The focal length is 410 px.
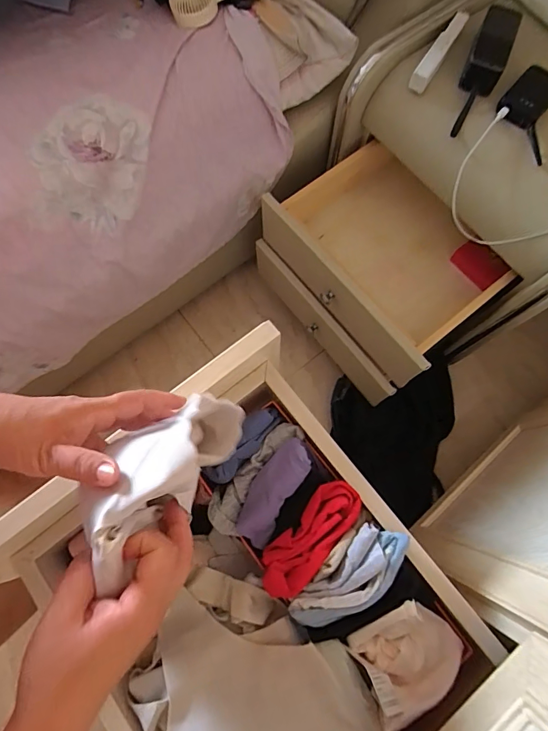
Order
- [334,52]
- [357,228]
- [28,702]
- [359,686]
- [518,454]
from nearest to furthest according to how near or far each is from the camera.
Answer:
[28,702], [359,686], [334,52], [518,454], [357,228]

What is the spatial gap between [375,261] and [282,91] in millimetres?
343

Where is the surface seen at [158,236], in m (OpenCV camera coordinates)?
(-0.203, -0.227, 0.721)

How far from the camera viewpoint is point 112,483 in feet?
0.968

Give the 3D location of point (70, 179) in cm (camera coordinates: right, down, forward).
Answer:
(-31.0, -28.3, 62.0)

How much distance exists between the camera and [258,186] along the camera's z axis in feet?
2.522

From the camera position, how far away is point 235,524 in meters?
0.489

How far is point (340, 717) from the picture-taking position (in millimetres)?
387

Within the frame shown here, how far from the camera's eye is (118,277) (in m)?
0.722

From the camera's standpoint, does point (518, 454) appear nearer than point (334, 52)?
No

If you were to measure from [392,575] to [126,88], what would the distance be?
0.774m

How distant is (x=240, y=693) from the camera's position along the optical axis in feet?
1.355

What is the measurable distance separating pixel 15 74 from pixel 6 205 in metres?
0.268

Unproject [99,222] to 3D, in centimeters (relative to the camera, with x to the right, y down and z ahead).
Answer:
(-28.3, -23.3, 66.3)

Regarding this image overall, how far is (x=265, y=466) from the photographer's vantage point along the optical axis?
499 millimetres

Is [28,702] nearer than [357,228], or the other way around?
[28,702]

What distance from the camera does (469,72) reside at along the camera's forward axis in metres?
0.614

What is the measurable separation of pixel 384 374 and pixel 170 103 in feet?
1.922

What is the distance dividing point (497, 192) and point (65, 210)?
0.663m

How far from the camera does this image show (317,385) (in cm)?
101.8

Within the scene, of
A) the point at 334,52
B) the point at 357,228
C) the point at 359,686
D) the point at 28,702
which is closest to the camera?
the point at 28,702

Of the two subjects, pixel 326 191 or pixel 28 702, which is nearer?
pixel 28 702

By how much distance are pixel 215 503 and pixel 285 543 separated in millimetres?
96
